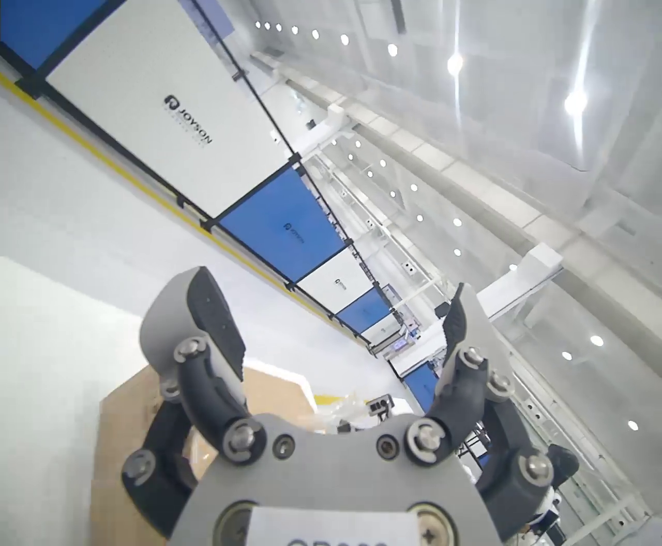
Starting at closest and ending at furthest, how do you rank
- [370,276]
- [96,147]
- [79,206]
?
[79,206] < [96,147] < [370,276]

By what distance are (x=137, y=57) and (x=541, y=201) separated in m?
8.264

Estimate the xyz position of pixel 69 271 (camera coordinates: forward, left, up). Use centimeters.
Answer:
(100.2, 116.6, 0.6)

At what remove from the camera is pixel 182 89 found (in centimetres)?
167.3

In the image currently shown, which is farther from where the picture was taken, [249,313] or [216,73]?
[249,313]

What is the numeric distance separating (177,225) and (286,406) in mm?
2140

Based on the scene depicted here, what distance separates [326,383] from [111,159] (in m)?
2.843

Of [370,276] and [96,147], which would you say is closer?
[96,147]

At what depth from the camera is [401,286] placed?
25.370 feet

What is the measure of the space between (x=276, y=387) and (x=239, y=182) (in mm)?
2291

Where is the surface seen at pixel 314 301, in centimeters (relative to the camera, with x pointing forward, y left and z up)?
(424.1, 38.1, -48.9)

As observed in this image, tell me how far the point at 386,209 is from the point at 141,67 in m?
8.139

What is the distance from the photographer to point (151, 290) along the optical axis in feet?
4.491

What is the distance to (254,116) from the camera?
1991mm

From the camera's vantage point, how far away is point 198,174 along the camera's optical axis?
6.932 feet

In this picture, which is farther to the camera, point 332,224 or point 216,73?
point 332,224

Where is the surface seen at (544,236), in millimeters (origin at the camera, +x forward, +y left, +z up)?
(5856, -5065, 908)

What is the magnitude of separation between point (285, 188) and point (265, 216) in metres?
0.386

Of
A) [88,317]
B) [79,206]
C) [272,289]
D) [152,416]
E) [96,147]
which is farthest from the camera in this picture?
[272,289]

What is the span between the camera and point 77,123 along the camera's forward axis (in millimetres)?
1557

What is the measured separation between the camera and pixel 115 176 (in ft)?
5.505

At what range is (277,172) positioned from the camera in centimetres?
241.2

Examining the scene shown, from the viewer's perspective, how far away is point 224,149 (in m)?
2.065
